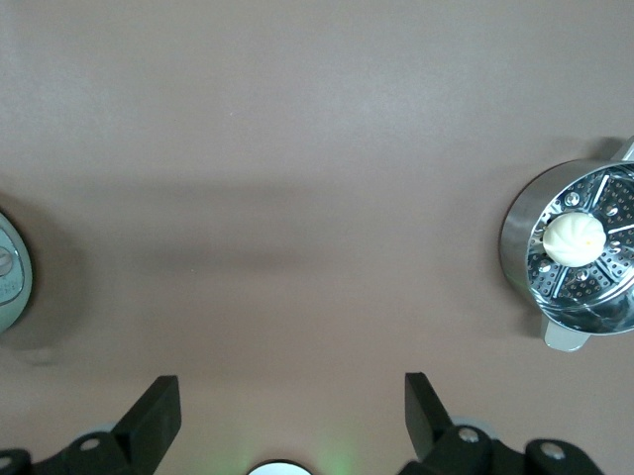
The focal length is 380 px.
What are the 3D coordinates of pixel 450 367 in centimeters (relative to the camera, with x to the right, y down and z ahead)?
(21.5, 21.2, 62.8)

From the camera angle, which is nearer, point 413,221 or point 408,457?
point 413,221

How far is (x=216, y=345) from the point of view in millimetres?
623

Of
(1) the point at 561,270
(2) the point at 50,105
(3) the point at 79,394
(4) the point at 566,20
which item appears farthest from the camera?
(3) the point at 79,394

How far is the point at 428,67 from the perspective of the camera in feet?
1.672

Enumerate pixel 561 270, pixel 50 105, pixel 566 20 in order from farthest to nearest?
pixel 561 270 → pixel 50 105 → pixel 566 20

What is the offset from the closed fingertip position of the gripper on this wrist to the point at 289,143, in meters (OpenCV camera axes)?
(-0.031, -0.193, 0.374)

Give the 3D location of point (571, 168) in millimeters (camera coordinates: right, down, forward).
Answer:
(337, -94, 509)

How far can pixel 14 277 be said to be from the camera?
0.526 meters

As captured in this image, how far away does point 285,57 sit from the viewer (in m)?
0.509

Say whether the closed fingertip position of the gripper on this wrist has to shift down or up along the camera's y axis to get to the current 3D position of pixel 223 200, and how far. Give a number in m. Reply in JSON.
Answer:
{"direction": "up", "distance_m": 0.116}

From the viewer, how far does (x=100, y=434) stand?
0.107m

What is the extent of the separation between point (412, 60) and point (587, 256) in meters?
0.366

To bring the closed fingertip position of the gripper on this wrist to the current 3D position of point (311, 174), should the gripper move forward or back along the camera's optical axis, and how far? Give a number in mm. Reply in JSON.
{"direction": "forward", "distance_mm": 385}

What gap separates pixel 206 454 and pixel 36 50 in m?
0.685

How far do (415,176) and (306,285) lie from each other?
230mm

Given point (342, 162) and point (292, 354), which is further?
point (292, 354)

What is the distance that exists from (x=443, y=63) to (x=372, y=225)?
23.8cm

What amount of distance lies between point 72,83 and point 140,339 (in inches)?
15.52

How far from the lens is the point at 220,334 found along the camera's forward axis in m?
0.617

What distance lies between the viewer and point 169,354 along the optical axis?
0.628 metres

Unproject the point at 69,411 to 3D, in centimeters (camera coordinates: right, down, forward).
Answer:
(-43.5, 30.0, 66.1)

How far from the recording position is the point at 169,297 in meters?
0.601

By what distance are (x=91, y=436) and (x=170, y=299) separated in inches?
20.81

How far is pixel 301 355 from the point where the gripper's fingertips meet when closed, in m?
0.480

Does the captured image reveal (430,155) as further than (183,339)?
No

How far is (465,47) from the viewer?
502mm
